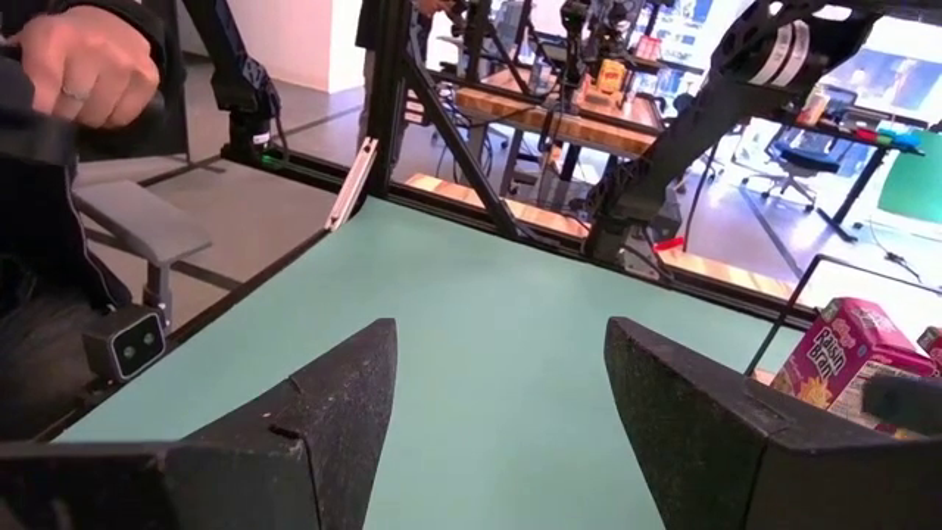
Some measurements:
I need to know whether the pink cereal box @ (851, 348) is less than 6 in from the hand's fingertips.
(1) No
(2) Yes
(1) No
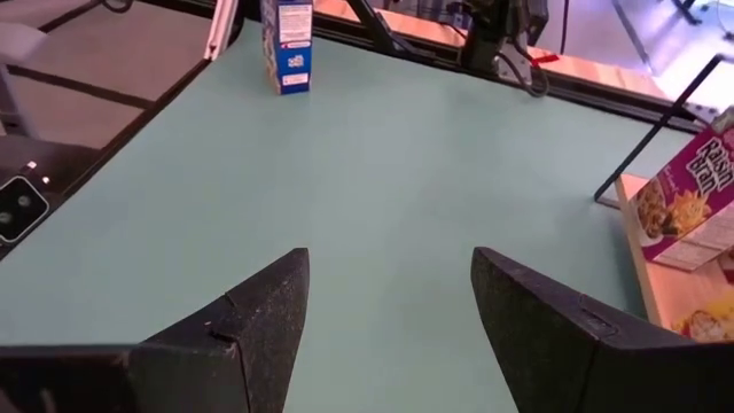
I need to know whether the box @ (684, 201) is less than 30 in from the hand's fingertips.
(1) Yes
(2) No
(1) Yes
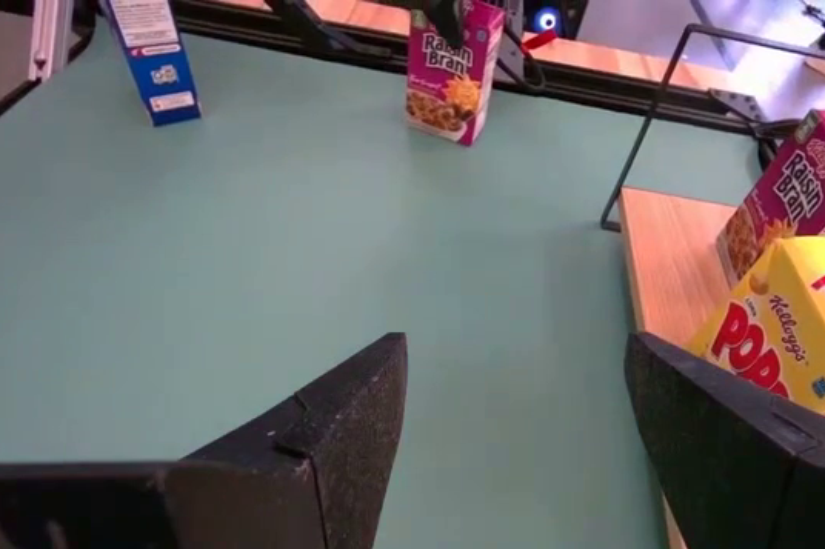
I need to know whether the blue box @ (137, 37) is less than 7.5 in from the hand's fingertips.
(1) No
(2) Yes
(1) No
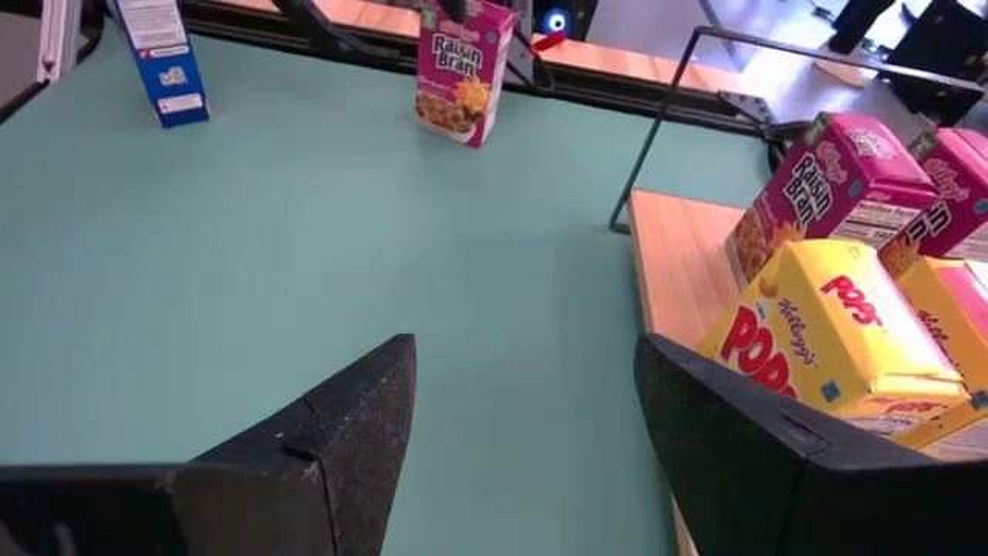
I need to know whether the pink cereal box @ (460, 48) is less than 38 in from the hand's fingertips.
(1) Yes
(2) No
(1) Yes
